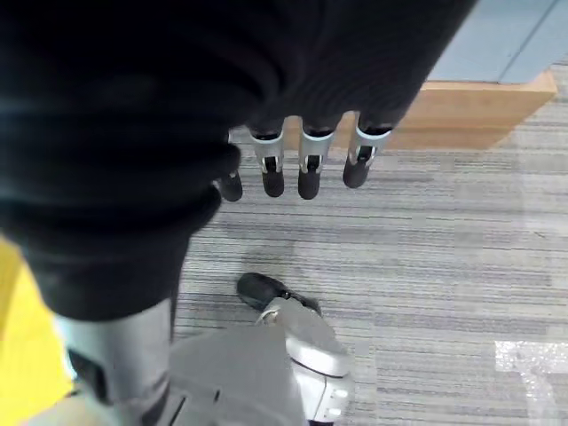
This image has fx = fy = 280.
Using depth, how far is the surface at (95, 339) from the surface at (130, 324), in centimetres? 0.9 cm
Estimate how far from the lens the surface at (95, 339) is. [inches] 2.8 in
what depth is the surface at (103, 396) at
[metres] 0.089 m
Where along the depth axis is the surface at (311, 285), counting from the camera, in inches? 22.9 in
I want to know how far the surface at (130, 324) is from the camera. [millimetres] 73 mm
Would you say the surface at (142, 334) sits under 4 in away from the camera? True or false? true
